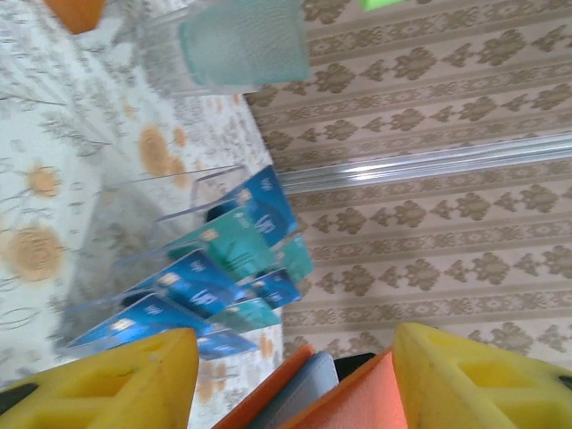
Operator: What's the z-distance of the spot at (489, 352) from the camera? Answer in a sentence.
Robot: Measured from the camera, the spot at (489, 352) is 7.2 cm away.
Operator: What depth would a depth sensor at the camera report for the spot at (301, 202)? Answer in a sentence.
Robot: The spot at (301, 202) lies at roughly 85.8 cm from the camera.
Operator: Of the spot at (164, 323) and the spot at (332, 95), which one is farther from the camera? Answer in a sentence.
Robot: Depth comparison of the spot at (332, 95) and the spot at (164, 323): the farther is the spot at (332, 95).
